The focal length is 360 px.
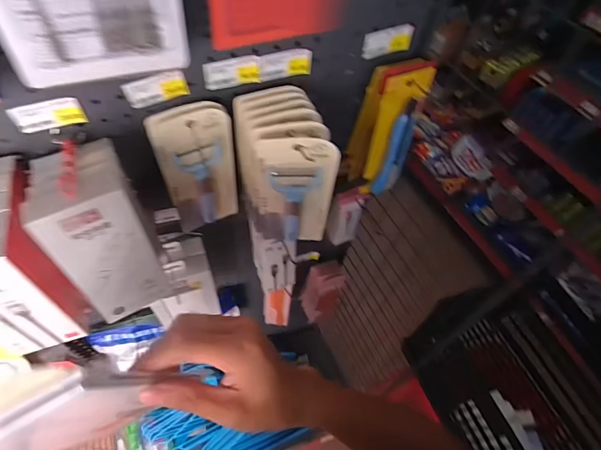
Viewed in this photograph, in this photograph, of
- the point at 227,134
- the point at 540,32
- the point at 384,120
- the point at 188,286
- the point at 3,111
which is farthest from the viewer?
the point at 540,32

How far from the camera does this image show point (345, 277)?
3.162 ft

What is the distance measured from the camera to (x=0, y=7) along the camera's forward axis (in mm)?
209

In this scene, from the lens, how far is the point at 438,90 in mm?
2028

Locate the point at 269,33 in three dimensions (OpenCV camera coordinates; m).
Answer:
(-0.032, -0.193, 0.363)

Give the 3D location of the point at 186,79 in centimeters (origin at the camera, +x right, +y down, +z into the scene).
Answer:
(-12.5, -15.8, 38.6)

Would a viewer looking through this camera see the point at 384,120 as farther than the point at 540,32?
No

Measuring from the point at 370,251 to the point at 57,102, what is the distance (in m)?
0.64

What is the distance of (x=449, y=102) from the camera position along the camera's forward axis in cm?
196.2

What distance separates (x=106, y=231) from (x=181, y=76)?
18.1cm

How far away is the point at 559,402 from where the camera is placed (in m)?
0.99

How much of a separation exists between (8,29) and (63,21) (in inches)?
1.29

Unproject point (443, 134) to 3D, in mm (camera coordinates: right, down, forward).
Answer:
(735, -468, 1924)

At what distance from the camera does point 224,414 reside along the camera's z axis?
23.1 centimetres

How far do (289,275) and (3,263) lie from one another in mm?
486

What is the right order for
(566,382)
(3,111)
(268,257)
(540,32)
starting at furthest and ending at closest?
(540,32) → (566,382) → (268,257) → (3,111)

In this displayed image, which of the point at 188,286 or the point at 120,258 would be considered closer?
the point at 120,258

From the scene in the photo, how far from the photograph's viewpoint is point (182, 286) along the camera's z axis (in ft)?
1.86

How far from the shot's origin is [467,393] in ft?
2.73

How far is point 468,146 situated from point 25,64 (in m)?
1.85

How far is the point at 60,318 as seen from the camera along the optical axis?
38.9cm

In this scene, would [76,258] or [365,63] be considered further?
[365,63]

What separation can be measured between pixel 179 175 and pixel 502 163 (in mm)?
1472
